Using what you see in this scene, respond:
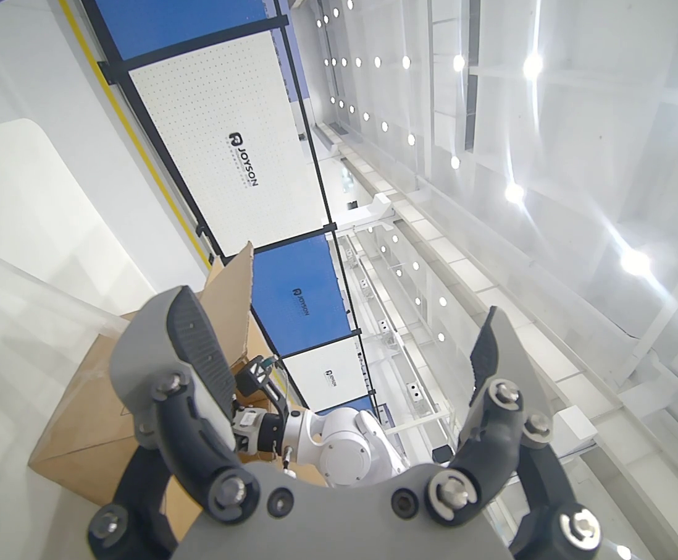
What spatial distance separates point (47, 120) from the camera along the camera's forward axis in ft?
4.03

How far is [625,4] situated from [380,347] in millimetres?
6556

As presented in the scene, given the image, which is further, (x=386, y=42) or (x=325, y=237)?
(x=386, y=42)

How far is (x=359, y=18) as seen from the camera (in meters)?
7.19

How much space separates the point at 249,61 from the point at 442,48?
494.0 cm

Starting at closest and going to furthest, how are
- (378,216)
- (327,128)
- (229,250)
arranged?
(229,250)
(378,216)
(327,128)

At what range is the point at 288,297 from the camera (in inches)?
122.36

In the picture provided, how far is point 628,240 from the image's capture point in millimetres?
3596

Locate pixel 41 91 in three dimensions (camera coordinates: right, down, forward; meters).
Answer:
(-1.302, -0.827, 1.232)

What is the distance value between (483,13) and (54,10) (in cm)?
540.6

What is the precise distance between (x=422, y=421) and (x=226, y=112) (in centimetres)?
632.4

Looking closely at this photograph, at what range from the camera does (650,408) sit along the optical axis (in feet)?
13.28

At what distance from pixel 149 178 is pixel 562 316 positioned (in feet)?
19.74

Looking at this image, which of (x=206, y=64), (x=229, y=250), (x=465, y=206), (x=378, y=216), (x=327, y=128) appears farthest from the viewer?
(x=327, y=128)

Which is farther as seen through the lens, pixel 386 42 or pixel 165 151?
pixel 386 42

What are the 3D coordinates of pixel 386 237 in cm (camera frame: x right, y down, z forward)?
(130.4, -115.5, 804.8)

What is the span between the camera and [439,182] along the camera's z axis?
22.101 feet

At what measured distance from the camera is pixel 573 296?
4574 mm

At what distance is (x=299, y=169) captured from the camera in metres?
2.41

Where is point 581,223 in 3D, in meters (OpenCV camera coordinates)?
(3.528, -0.828, 4.144)

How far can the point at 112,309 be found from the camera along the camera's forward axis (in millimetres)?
476

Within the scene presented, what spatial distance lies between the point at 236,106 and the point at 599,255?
4.93 metres

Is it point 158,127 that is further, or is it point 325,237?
point 325,237
